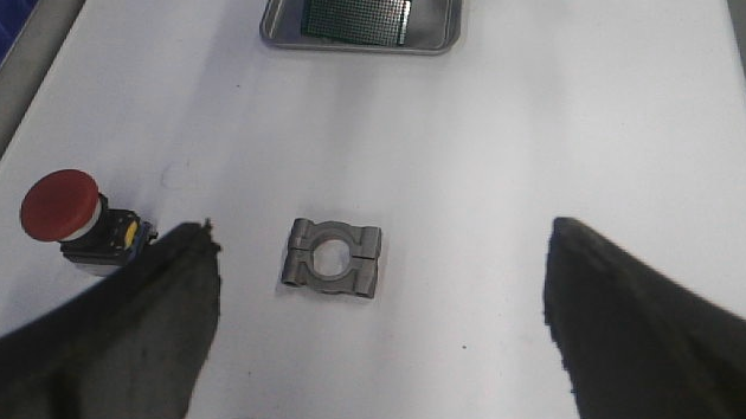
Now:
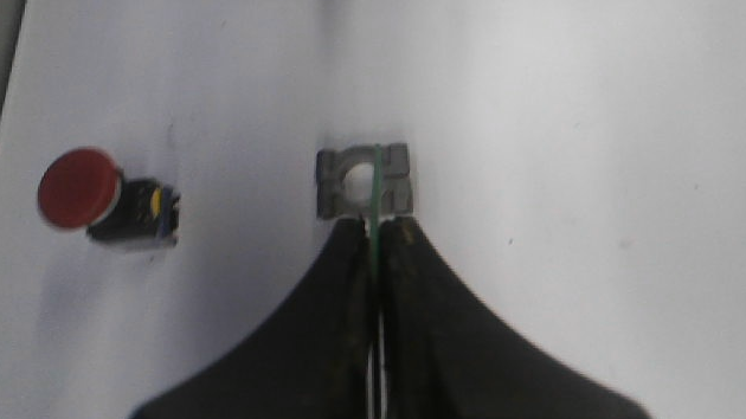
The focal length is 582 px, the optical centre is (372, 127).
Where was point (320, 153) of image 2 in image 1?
[297, 220]
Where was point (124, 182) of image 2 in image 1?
[106, 208]
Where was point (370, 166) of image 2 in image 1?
[343, 243]
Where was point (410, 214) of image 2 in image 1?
[369, 298]
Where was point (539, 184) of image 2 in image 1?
[499, 293]
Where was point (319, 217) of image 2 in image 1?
[282, 281]
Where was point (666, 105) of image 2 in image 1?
[633, 242]
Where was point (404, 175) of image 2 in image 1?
[372, 259]
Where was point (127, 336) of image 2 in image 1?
hidden
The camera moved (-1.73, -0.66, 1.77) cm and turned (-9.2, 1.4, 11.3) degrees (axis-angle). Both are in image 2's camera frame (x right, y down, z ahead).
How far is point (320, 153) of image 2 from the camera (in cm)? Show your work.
In image 1: (297, 220)
Lens distortion: small
Without the rotation = (297, 220) rotated by (9.2, -1.4, -11.3) degrees = (294, 141)
Disparity in x = 294 - 320 = -26 px
Pixels from centre = 294 - 372 = -78 px
Depth = (focal length × move right - pixels from centre × move ahead) / disparity = (582 × (-1.73) - (-78) × 1.77) / (-26) = (-1006.86 - (-138.06)) / (-26) = -868.8 / (-26) = 33.4 cm
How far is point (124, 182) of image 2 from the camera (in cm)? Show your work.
In image 1: (106, 208)
Lens distortion: small
Without the rotation = (106, 208) rotated by (9.2, -1.4, -11.3) degrees = (105, 167)
Disparity in x = 105 - 124 = -19 px
Pixels from centre = 105 - 372 = -267 px
Depth = (focal length × move right - pixels from centre × move ahead) / disparity = (582 × (-1.73) - (-267) × 1.77) / (-19) = (-1006.86 - (-472.59)) / (-19) = -534.27 / (-19) = 28.1 cm
